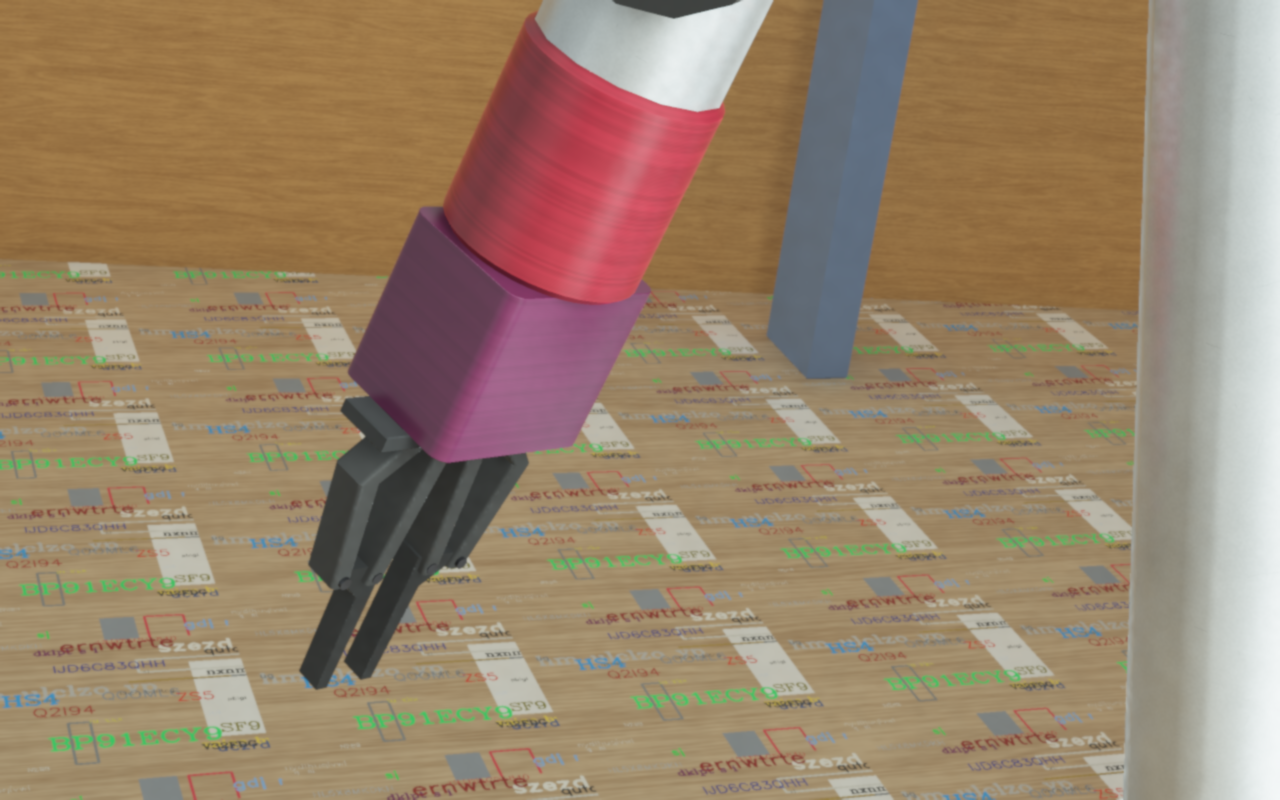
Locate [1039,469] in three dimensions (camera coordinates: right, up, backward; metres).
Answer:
(0.653, -0.114, -3.656)

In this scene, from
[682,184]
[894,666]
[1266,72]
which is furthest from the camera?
[894,666]

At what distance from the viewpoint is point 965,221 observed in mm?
4251

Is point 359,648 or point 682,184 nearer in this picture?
point 682,184

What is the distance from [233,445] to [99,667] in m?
0.66

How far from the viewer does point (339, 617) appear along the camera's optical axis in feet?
2.54

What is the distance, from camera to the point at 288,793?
2.55 metres

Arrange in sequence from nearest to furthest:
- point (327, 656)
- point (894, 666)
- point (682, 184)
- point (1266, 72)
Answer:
point (1266, 72)
point (682, 184)
point (327, 656)
point (894, 666)

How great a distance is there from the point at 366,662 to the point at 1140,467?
0.999 ft

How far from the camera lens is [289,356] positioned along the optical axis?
3.66 m

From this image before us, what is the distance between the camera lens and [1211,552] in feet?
2.01

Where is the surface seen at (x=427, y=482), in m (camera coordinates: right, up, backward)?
(-0.071, -0.028, -0.749)

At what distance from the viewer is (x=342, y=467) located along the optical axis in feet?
2.40

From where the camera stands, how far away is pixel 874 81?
12.009 feet

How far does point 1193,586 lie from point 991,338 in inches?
141.37

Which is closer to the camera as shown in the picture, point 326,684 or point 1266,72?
point 1266,72

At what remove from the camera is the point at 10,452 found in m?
3.22

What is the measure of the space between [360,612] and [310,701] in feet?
6.57

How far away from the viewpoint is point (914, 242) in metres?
4.25

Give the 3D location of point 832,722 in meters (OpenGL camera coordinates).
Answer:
(0.246, -0.411, -2.852)

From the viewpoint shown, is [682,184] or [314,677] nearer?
[682,184]

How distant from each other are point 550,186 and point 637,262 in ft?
0.14
